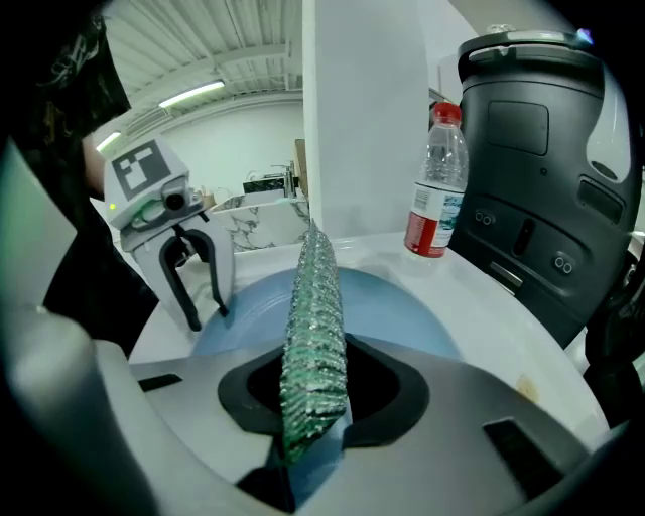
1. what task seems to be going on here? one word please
grasping
2. From where this photo was taken, how far away is the spot at (410, 325), in millimetres?
149 millimeters
3. Give me the range from the camera to the red label located at (421, 232). (in millimetres)
175 millimeters
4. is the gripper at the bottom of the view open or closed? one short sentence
it looks closed around the green, sparkly ridged object.
5. Compared with the spot at (216, 134), is the spot at (329, 233) closer to the camera? (yes/no)
yes
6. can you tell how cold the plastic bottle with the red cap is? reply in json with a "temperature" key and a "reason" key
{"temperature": null, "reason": "can't tell temperature from a photo"}
7. Give me the depth of the blue plate located at (393, 312). (in millimetres)
167 millimeters
